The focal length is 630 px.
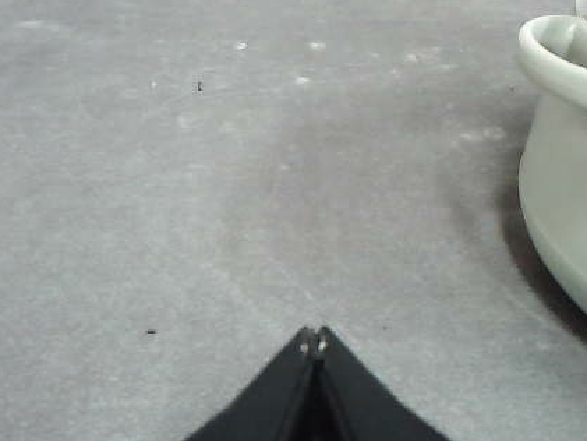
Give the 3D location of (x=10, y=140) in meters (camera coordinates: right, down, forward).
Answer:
(-0.174, -0.050, 0.399)

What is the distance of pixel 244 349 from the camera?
0.263 m

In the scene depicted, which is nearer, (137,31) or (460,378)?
(460,378)

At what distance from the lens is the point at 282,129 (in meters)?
0.420

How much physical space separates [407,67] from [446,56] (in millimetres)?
45

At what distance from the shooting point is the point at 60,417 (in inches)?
9.28

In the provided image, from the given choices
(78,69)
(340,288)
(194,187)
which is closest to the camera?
(340,288)

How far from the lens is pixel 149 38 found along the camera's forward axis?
21.48 inches

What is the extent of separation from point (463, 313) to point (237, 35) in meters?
0.365

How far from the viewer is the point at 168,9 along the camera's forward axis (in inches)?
23.96

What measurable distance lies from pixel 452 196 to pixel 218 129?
0.159 meters

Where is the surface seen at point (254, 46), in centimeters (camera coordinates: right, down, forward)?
(-3.3, -14.7, 53.7)

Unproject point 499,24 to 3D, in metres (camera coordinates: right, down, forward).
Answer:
(0.195, -0.185, 0.593)

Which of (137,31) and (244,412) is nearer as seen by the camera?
(244,412)

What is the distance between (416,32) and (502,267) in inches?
12.93

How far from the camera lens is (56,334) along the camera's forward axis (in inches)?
10.56

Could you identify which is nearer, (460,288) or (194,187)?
(460,288)

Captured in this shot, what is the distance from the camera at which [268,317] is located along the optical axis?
10.94 inches

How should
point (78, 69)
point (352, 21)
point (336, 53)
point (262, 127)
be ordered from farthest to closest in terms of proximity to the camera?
point (352, 21)
point (336, 53)
point (78, 69)
point (262, 127)

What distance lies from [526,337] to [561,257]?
1.49 inches

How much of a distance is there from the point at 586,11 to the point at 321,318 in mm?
161

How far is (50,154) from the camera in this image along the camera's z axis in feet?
1.269

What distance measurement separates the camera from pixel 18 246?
315 millimetres
